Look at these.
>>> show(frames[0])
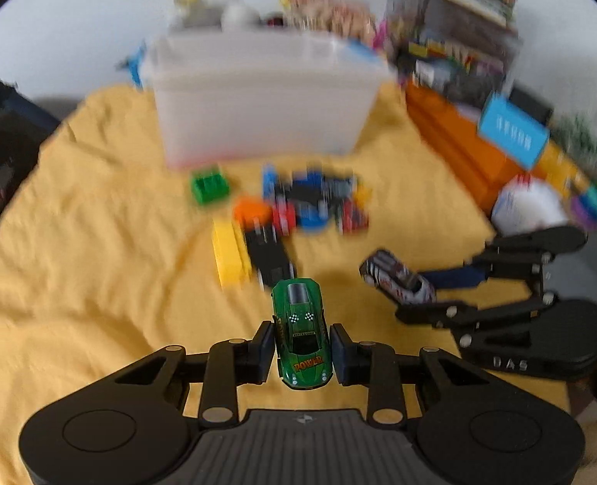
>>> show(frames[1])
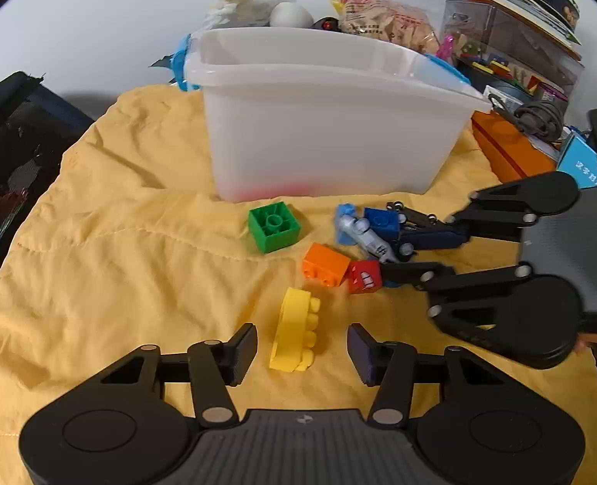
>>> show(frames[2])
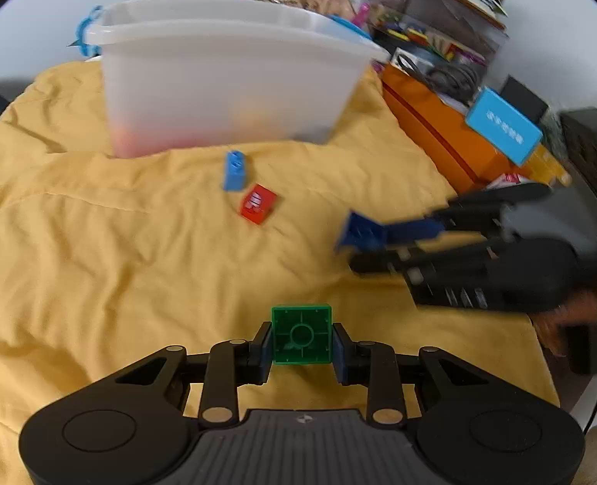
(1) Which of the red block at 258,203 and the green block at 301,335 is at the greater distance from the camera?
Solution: the red block
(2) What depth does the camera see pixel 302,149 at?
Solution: 29.8 cm
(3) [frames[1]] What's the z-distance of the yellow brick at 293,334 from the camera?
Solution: 16.8 cm
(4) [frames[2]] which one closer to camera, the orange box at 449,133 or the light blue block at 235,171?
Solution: the light blue block
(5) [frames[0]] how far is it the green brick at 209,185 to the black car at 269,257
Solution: 11.5 cm
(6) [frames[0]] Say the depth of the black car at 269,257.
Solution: 22.0 cm
